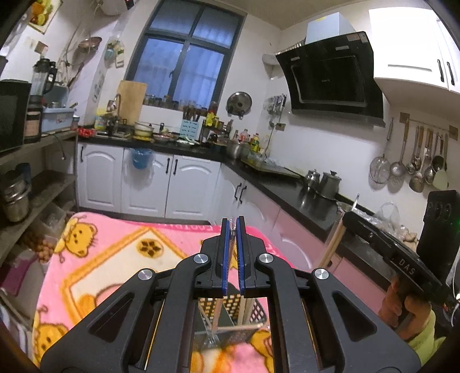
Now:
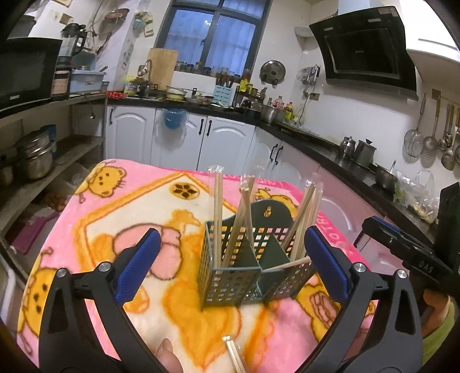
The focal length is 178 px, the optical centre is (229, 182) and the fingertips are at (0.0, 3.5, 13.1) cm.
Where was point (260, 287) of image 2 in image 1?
[218, 336]
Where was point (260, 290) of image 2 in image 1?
[217, 337]
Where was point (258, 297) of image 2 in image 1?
[216, 343]
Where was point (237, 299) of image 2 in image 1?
[198, 346]
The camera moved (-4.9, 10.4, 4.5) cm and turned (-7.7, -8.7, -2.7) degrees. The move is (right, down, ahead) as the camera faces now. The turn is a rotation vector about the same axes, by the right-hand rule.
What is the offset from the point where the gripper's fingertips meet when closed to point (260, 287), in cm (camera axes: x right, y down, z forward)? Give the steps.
Match in image 1: (218, 336)
Lens distortion: too large to triangulate
Estimated depth ≈ 25.8 cm
Right of the camera ≈ 5.3 cm
Down from the camera ≈ 17.8 cm
Offset = (right, down, depth) − fingertips = (5.3, 17.8, 25.8) − (0.0, 3.5, 13.1) = (5.3, 14.3, 12.7) cm
Would the fingertips close on that exact spot? no
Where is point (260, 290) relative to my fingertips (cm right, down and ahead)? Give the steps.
Match in image 1: (217, 337)
Lens distortion: too large to triangulate
Estimated depth ≈ 25.7 cm
Right of the camera ≈ 5.1 cm
Down from the camera ≈ 18.3 cm
Offset = (right, down, depth) − fingertips = (5.1, 18.3, 25.7) − (0.0, 3.5, 13.1) = (5.1, 14.8, 12.6) cm
Would the fingertips close on that exact spot? no
